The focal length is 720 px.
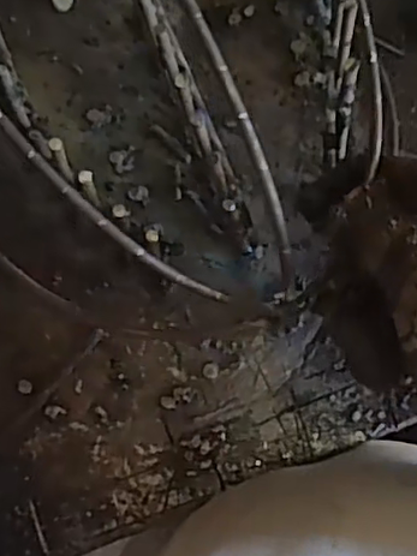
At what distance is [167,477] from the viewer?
1.274 feet

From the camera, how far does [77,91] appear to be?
0.416 metres

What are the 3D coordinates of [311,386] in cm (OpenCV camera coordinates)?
(5.6, 5.8, 39.0)

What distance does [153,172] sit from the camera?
40.8 cm

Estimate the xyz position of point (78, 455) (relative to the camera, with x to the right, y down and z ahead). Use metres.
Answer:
(-0.070, 0.096, 0.392)

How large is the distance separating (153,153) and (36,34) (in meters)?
0.098

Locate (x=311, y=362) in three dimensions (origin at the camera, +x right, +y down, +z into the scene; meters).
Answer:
(0.056, 0.046, 0.392)

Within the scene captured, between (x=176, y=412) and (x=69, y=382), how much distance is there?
0.060 meters

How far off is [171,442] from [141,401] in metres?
0.027

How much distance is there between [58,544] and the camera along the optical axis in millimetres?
387

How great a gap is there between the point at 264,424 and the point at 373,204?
144 millimetres

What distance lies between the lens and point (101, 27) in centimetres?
41.9

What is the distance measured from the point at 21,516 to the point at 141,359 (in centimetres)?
10.5

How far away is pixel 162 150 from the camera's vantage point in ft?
1.343

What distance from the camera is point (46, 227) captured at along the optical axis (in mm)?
416

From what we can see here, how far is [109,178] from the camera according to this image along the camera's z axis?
0.408 metres

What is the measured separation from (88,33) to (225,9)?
0.080 m

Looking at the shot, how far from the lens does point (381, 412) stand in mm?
385
